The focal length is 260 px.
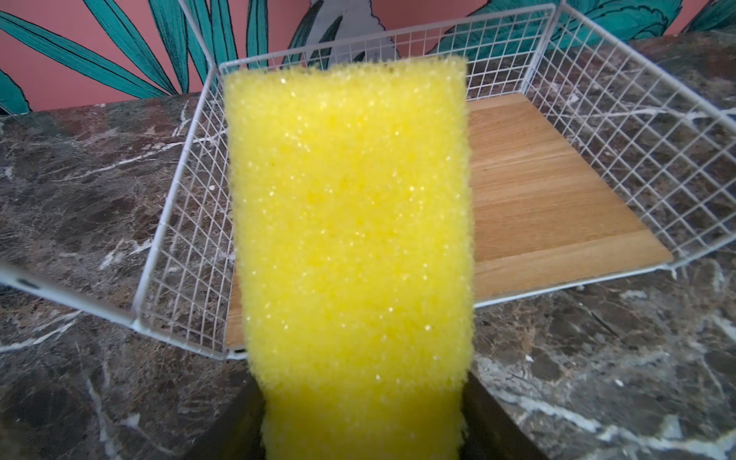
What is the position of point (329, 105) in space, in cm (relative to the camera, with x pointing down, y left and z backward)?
(-2.7, 0.8, -6.5)

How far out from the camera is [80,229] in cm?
24.0

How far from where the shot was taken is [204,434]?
66mm

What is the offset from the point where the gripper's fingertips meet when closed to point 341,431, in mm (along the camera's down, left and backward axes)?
(3, 4, 23)

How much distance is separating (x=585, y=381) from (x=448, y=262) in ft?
0.49

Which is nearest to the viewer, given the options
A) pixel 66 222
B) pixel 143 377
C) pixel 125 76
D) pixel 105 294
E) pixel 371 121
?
pixel 371 121

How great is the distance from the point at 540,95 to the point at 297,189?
1.091 feet

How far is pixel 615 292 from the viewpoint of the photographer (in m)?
0.17

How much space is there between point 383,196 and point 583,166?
231 millimetres

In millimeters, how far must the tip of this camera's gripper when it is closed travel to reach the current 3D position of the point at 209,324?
140

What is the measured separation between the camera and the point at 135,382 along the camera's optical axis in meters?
0.17

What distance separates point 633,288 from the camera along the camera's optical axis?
172 mm

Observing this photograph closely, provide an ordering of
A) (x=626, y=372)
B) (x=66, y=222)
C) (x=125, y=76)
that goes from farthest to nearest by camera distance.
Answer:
(x=125, y=76), (x=66, y=222), (x=626, y=372)

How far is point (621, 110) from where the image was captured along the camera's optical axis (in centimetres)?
26.6

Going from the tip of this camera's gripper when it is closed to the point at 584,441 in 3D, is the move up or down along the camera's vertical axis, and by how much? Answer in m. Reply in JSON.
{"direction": "down", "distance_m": 0.055}

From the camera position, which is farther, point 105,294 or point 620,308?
point 105,294

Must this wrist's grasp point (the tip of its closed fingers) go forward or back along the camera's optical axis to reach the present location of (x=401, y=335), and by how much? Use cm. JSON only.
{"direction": "back", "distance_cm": 2.3}

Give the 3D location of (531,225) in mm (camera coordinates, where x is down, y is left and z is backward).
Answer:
(2, -124, -187)

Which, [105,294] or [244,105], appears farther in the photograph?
[105,294]

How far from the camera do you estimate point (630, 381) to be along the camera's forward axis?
0.14 metres

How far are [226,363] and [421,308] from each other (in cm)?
15.6

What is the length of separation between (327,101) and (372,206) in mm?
27

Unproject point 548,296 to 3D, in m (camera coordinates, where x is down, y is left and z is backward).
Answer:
(0.047, -0.127, -0.174)

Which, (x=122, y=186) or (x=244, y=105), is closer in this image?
(x=244, y=105)

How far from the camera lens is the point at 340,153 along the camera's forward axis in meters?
0.07

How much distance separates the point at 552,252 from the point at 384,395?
0.537 feet

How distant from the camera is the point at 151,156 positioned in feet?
0.94
